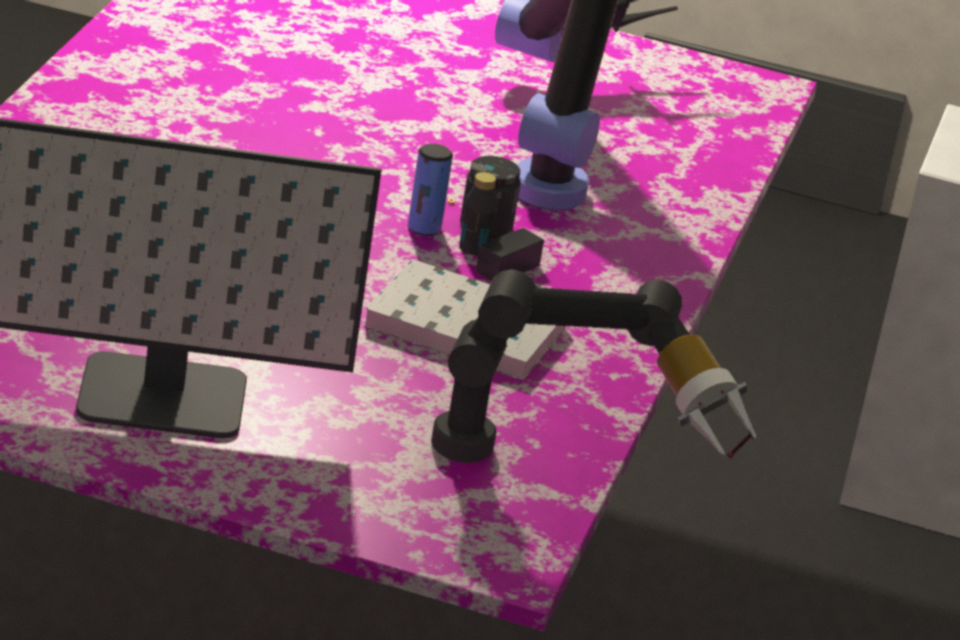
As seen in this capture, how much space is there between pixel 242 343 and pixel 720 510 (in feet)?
6.250

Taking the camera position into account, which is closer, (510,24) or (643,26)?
(510,24)

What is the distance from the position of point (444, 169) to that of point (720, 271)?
454mm

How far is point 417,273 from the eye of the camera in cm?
453.4

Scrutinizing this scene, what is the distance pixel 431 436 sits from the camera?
4206 mm

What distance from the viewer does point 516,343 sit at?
14.449ft

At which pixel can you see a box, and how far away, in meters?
(510,253), 4.592 meters

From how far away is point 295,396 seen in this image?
426.1 cm

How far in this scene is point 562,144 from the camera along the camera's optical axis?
4.770m

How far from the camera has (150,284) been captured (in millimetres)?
4118

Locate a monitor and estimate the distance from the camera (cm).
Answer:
[180, 265], 410.2 cm

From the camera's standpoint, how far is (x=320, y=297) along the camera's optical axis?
162.37 inches

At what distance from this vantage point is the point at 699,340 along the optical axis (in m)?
4.179

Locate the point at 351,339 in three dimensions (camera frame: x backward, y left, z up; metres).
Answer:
(-4.157, 0.172, -0.026)

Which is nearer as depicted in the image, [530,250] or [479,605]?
[479,605]

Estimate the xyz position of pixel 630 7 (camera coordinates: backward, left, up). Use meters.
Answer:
(-6.934, -0.335, 0.696)

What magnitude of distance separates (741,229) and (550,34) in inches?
18.56

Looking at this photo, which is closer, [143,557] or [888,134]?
[143,557]

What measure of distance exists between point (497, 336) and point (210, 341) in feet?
1.289
